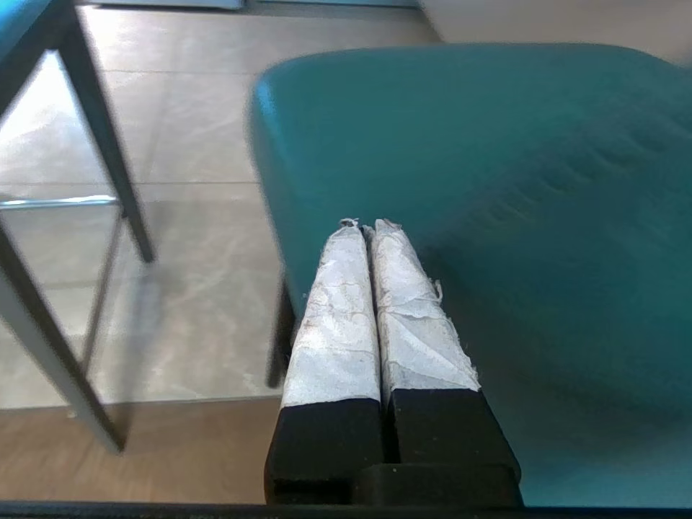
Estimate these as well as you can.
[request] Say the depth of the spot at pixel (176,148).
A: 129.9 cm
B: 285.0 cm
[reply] A
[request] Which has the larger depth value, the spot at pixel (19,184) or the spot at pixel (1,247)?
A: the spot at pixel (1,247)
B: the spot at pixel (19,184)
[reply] B
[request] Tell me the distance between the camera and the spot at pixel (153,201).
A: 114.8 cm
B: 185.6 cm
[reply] A
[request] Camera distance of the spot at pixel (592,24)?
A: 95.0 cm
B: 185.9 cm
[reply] A
